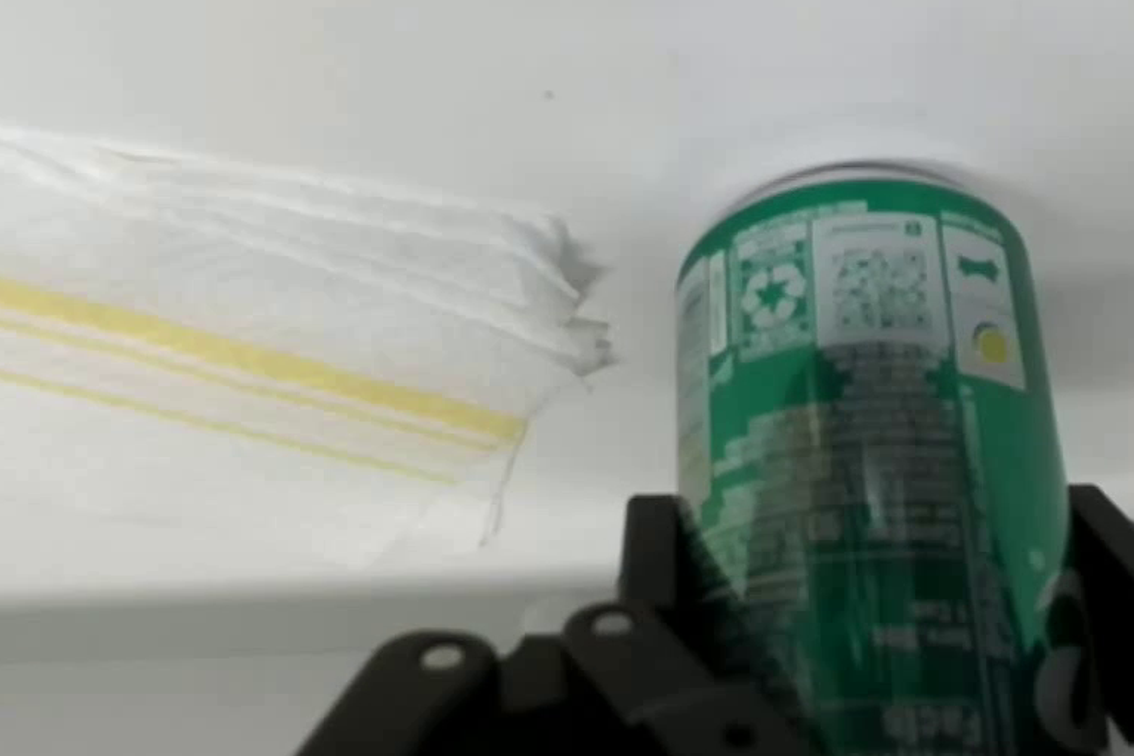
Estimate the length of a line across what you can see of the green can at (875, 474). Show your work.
Physical size ≈ 5.3 cm
Edges: (677, 474), (1063, 474)
Apparent size = 1063 − 677 = 386 px
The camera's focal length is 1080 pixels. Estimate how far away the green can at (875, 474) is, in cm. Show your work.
Depth = focal length × physical size ÷ apparent size = 1080 × 5.3 ÷ 386 = 14.8 cm
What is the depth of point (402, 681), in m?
0.112
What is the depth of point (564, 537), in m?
0.301
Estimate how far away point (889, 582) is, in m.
0.131
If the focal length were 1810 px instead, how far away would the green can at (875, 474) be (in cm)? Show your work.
Depth = focal length × physical size ÷ apparent size = 1810 × 5.3 ÷ 386 = 24.9 cm
